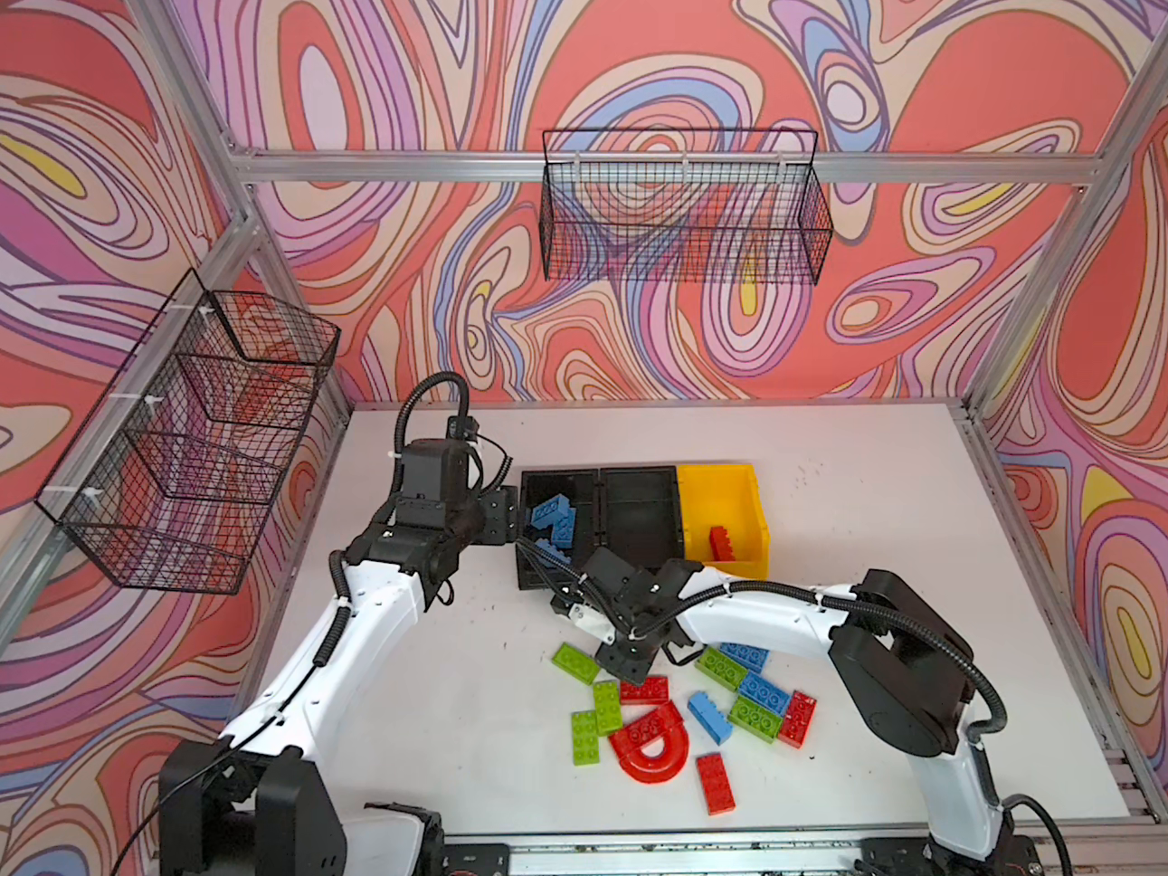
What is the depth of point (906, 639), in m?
0.56
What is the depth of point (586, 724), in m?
0.85
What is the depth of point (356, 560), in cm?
56.4
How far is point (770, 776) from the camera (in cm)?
82.5
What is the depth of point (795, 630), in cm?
55.7
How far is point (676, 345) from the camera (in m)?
1.20
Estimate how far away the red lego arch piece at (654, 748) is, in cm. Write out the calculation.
Endpoints: (621, 768), (686, 729)
Actual size ≈ 9.3 cm
Apparent size = √((686 − 621)² + (768 − 729)²) = 76 px
Focal length ≈ 660 px
Depth = focal length × actual size ÷ apparent size = 660 × 9.3 ÷ 76 = 80.8 cm
